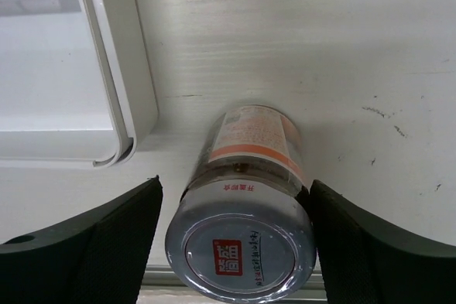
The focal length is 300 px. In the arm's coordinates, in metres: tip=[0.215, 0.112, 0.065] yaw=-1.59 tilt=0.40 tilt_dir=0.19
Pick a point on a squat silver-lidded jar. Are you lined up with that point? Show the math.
Squat silver-lidded jar: at (240, 245)
Spot straight below the gripper: (235, 186)
Gap right in the image ≈ 0.007 m
Gap up in the image ≈ 0.000 m
Image right, in the arm's axes = (cos(yaw), sin(yaw)) = (cos(-1.59), sin(-1.59)) = (-0.019, -1.000)
Image up, in the arm's axes = (-sin(yaw), cos(yaw)) = (1.000, -0.019)
Move = gap right × image right + gap up × image up = 0.007 × (-0.019, -1.000) + 0.000 × (1.000, -0.019) = (0.000, -0.007) m
New position = tip + move = (0.215, 0.112) + (0.000, -0.007) = (0.215, 0.105) m
Distance to move = √(0.000² + (-0.007)²) = 0.007 m
Lined up (within 0.02 m)? 0.007 < 0.02, so yes
